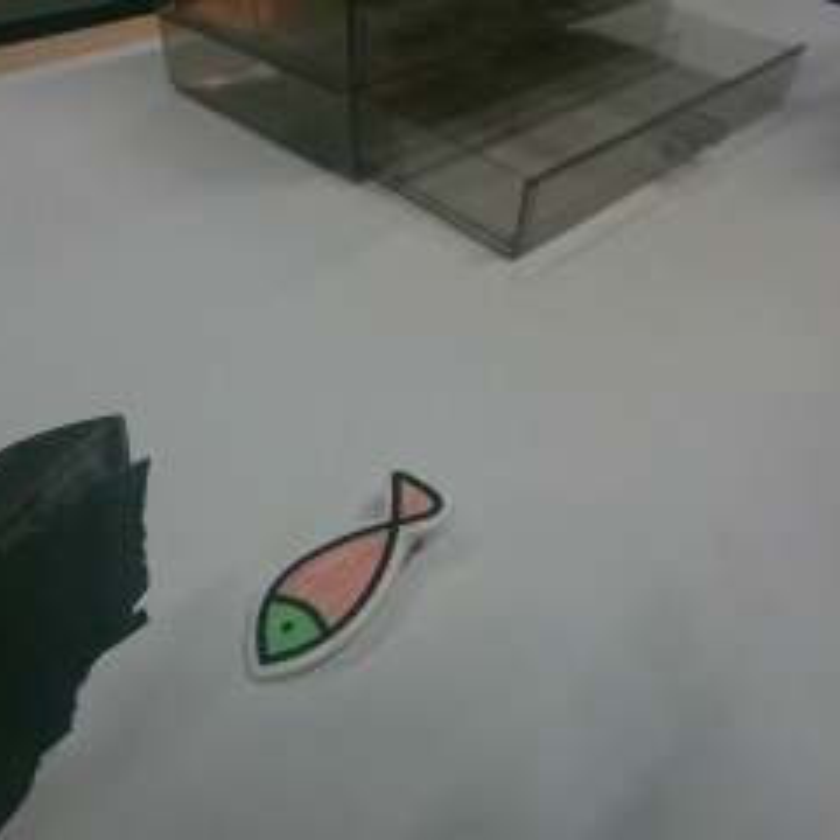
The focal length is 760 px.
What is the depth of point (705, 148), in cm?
34.2
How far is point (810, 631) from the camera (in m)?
0.172
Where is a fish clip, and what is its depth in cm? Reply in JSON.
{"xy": [348, 575], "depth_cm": 16.7}
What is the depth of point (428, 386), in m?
0.224
